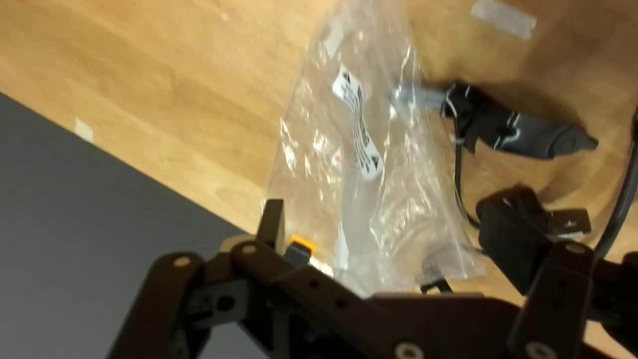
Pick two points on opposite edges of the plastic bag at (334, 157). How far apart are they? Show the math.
Physical size ≈ 16.7 cm
Edge pixels: (272, 173), (444, 129)
Apparent size = √((444 − 272)² + (173 − 129)²) = 178 px
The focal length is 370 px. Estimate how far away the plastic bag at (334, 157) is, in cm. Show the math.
Distance = focal length × physical size ÷ apparent size = 370 × 16.7 ÷ 178 = 34.7 cm
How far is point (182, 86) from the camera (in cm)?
34.9
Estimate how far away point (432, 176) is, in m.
0.310
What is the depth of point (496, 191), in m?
0.301
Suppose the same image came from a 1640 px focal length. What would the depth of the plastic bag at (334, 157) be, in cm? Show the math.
Distance = focal length × physical size ÷ apparent size = 1640 × 16.7 ÷ 178 = 153.9 cm
